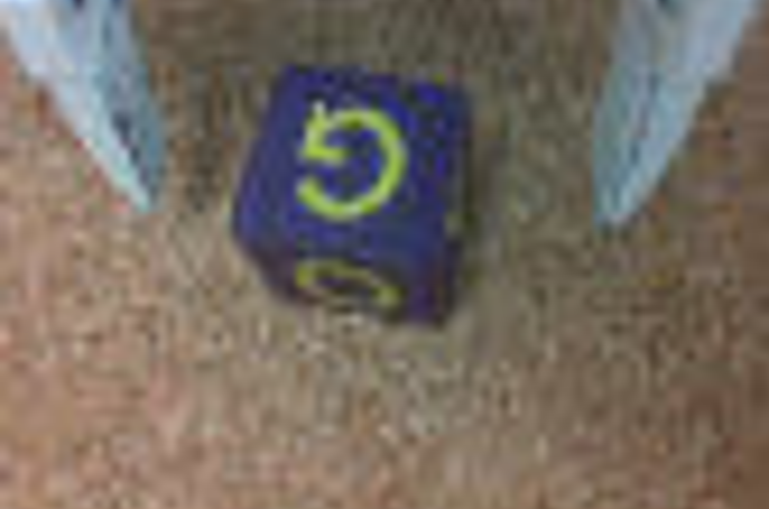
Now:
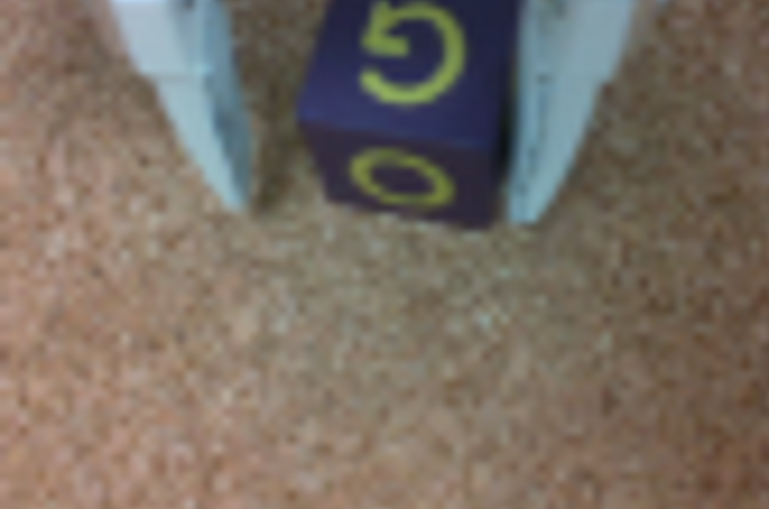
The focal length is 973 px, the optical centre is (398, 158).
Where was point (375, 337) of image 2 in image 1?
[306, 443]
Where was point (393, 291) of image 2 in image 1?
[328, 392]
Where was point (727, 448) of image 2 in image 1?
out of view
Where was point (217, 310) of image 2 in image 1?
[145, 411]
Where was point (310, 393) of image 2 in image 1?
[236, 505]
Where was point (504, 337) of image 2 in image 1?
[439, 442]
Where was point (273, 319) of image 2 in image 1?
[201, 421]
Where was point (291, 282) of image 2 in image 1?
[223, 384]
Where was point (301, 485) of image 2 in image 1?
out of view
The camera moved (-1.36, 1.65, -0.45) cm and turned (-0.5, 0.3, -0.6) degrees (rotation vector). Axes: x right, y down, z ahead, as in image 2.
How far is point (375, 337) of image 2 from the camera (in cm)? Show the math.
In image 1: (306, 443)
Lens distortion: small
Without the rotation = (306, 443) rotated by (0.5, -0.3, 0.6) degrees = (298, 433)
Shift in y = 433 - 337 = 96 px
Pixels from centre = 433 - 158 = 275 px
Depth = (focal length · move down - pixels from centre · move ahead) / shift = (973 · 1.65 - 275 · (-0.45)) / 96 = (1605.45 - (-123.75)) / 96 = 1729.2 / 96 = 18.0 cm
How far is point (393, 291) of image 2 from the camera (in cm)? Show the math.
In image 1: (328, 392)
Lens distortion: small
Without the rotation = (328, 392) rotated by (0.5, -0.3, 0.6) degrees = (321, 382)
Shift in y = 382 - 291 = 91 px
Pixels from centre = 382 - 158 = 224 px
Depth = (focal length · move down - pixels from centre · move ahead) / shift = (973 · 1.65 - 224 · (-0.45)) / 91 = (1605.45 - (-100.8)) / 91 = 1706.25 / 91 = 18.8 cm
